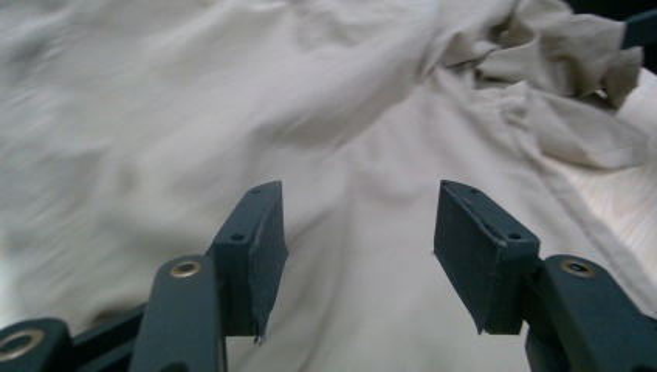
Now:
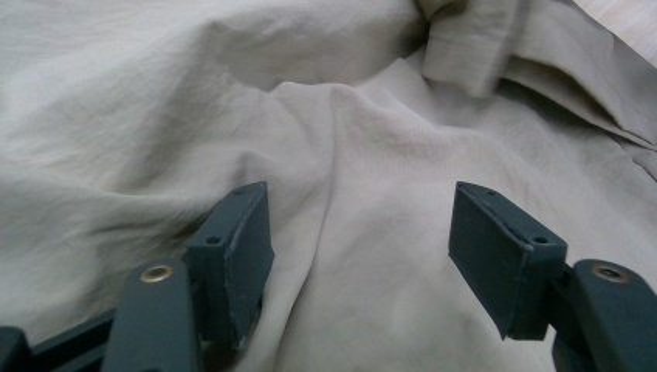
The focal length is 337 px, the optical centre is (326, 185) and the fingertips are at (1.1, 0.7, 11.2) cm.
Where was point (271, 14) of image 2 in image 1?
[301, 113]
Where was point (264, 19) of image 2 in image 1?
[294, 117]
